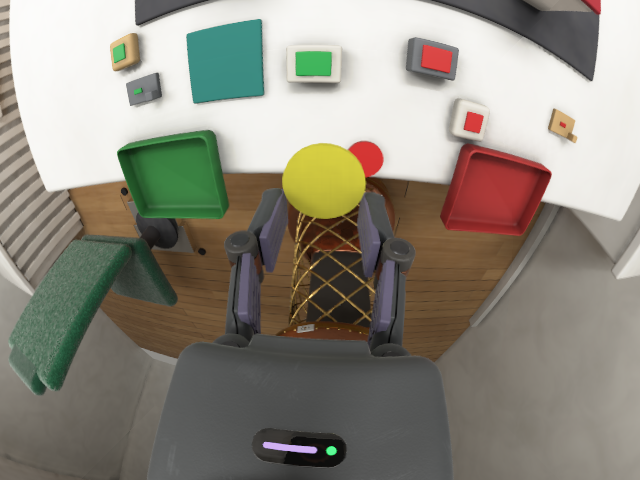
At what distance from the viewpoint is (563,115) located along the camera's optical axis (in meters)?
0.185

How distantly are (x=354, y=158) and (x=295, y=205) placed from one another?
0.145ft

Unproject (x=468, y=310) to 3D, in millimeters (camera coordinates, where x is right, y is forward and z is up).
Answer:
(1448, 2021, -687)

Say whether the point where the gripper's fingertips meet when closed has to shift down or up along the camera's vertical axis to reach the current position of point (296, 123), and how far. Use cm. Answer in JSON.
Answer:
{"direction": "up", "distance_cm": 12.1}

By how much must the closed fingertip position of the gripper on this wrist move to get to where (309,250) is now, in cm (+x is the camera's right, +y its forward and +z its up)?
(-5.7, 117.5, -6.7)

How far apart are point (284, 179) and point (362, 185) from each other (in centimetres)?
4.3

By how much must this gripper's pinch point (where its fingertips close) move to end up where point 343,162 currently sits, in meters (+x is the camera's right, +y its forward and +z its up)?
(0.011, -0.013, 0.030)

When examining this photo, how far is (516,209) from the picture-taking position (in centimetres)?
30.1

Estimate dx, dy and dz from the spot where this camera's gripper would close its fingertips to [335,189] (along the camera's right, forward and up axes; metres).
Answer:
(0.007, -0.002, 0.017)

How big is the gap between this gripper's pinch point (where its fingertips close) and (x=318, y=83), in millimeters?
179

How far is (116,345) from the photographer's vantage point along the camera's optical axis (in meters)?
2.985

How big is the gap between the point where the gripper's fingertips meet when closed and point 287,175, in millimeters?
32

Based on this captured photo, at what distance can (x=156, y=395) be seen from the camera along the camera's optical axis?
339.9 centimetres

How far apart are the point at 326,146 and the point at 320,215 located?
1.70 inches

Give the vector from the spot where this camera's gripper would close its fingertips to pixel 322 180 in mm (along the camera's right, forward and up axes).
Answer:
(0, -5, 22)

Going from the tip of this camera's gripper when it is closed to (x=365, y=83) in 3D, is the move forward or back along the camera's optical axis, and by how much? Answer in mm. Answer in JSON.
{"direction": "forward", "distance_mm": 85}

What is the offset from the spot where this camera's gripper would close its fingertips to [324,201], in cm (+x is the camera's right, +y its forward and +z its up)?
(0.1, 0.3, 1.1)

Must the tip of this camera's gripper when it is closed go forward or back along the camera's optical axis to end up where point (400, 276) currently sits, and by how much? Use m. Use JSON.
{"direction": "back", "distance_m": 0.038}

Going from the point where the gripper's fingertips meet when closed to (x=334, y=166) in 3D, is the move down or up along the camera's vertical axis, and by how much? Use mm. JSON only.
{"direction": "up", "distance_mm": 28}

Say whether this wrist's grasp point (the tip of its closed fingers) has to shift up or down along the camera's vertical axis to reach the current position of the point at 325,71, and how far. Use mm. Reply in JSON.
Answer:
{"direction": "up", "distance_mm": 150}
